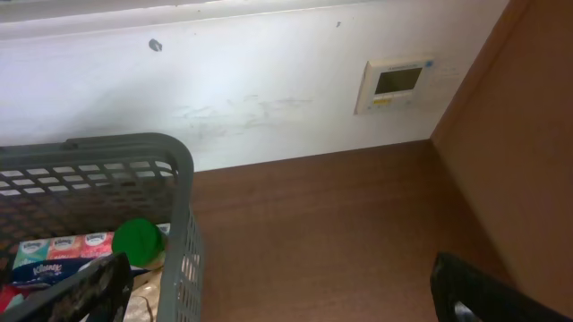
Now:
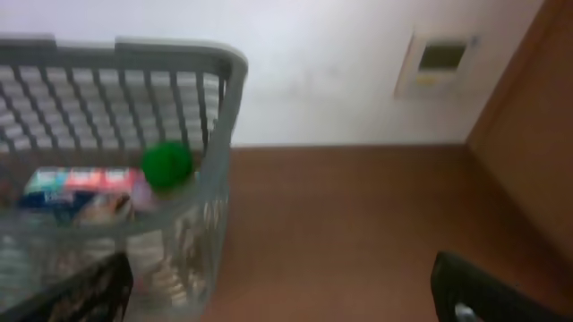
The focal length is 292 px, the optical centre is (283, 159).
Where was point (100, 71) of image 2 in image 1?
[53, 168]
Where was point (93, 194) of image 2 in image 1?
[78, 262]
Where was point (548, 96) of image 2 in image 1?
[498, 116]
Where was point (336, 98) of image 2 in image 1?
[297, 123]
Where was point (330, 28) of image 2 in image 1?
[280, 69]
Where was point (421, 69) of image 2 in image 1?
[378, 91]
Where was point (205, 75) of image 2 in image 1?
[156, 162]
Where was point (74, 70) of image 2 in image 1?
[28, 170]
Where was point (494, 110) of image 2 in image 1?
[454, 115]
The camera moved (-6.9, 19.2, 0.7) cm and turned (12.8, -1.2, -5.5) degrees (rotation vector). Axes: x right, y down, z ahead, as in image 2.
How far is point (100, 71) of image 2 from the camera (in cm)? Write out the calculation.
In image 1: (53, 168)
Lens distortion: small
Corrected for the turn = (53, 168) rotated by (-12.8, 1.2, 5.5) degrees = (55, 212)
Parallax in y = 212 - 71 = 141 px
Pixels from centre = 212 - 159 = 53 px
Depth = (focal length * move down - pixels from centre * move ahead) / parallax = (292 * 19.2 - 53 * 0.7) / 141 = (5606.4 - 37.1) / 141 = 5569.3 / 141 = 39.5 cm
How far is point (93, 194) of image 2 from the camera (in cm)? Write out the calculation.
In image 1: (78, 262)
Lens distortion: small
Corrected for the turn = (78, 262) rotated by (-12.8, 1.2, 5.5) degrees = (53, 318)
Parallax in y = 318 - 194 = 124 px
Pixels from centre = 318 - 159 = 159 px
Depth = (focal length * move down - pixels from centre * move ahead) / parallax = (292 * 19.2 - 159 * 0.7) / 124 = (5606.4 - 111.3) / 124 = 5495.1 / 124 = 44.3 cm
